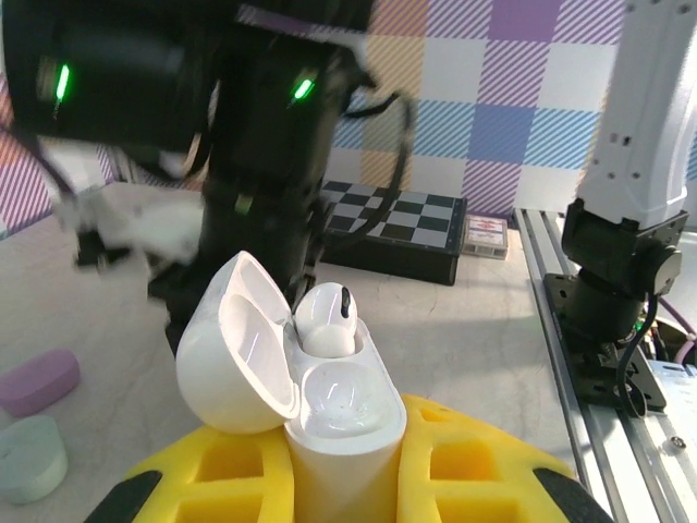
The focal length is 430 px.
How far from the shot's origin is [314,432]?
0.223ft

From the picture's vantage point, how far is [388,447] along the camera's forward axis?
0.065 metres

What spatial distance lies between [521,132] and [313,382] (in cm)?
67.9

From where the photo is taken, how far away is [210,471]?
0.067m

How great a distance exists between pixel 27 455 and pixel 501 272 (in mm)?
502

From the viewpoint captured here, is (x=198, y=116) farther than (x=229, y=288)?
Yes

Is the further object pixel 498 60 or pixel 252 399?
pixel 498 60

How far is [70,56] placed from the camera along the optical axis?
0.444 ft

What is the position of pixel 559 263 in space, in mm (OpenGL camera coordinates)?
(289, 0, -567)

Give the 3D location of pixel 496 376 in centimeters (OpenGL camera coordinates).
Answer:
(14.1, -10.4, -39.0)

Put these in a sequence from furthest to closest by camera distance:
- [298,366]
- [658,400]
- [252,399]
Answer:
[658,400] > [298,366] > [252,399]

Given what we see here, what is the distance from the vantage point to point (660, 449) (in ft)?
1.074

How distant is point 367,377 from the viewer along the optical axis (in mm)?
83

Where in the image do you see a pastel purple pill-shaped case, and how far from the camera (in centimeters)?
[38,381], 34.2 centimeters

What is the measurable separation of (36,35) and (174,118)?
0.045 m

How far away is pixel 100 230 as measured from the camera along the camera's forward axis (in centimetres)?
22.6

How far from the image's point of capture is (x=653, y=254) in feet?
1.117
